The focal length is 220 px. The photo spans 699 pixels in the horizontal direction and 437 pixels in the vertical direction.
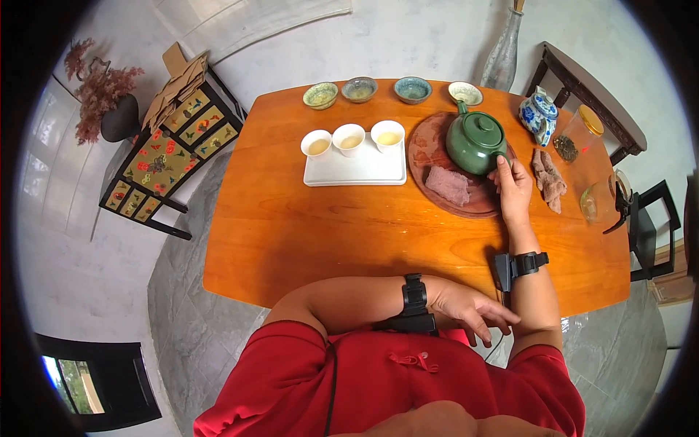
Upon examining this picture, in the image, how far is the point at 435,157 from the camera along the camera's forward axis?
41.2 cm

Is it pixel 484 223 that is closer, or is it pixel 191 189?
pixel 484 223

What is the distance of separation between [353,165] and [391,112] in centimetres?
17.8

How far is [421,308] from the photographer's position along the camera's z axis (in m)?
0.32

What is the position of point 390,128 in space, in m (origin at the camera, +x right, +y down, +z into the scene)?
(0.057, -0.183, 0.394)

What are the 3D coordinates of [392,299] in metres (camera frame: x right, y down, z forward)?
(0.047, 0.106, 0.312)

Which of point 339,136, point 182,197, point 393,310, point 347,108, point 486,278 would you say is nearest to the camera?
point 393,310

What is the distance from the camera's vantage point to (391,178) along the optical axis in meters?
0.42

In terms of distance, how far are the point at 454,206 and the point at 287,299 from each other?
0.32 meters

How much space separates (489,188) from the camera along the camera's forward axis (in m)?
0.39

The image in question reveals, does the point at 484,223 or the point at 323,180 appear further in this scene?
the point at 323,180

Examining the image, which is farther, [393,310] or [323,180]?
[323,180]

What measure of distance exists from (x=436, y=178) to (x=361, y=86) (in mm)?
321

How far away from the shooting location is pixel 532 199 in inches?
14.71

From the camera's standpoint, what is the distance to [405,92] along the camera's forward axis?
46.9 centimetres

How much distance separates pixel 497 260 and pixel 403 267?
16.6cm

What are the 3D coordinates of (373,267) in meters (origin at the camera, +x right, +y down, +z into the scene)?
(0.023, 0.073, 0.391)

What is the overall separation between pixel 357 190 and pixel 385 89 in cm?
29.2

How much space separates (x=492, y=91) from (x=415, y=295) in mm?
568

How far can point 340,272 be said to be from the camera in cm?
39.7

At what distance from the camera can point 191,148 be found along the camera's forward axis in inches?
31.29

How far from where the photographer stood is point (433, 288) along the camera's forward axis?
309mm

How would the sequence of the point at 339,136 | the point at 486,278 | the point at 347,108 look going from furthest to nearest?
the point at 347,108 > the point at 339,136 > the point at 486,278
